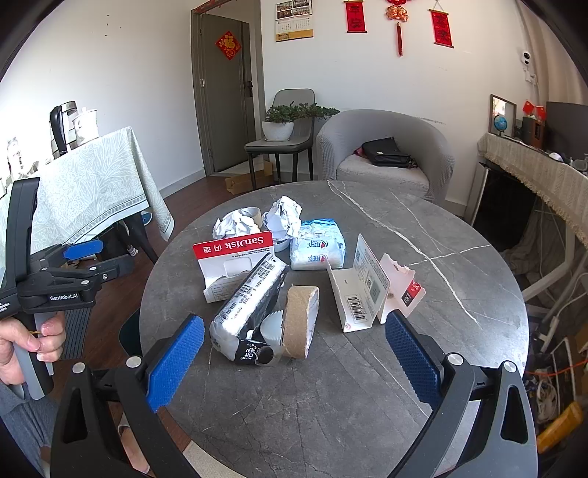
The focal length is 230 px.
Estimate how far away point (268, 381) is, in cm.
14.0
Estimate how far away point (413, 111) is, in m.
1.186
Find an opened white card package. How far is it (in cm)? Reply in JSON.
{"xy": [364, 291], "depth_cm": 19.3}
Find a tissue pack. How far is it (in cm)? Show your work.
Pixel: (318, 250)
Edges: (289, 246), (345, 242)
Size in the image = sqrt((345 - 289)**2 + (246 - 242)**2) = 56 px
True size ~ 5.9 cm
Distance from the camera = focal length * true size / size in the image = 230 * 5.9 / 56 = 24.2 cm
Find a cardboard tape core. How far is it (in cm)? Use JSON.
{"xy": [300, 322], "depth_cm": 14.3}
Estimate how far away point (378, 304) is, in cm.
16.4
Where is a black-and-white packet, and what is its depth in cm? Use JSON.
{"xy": [250, 298], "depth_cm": 13.6}
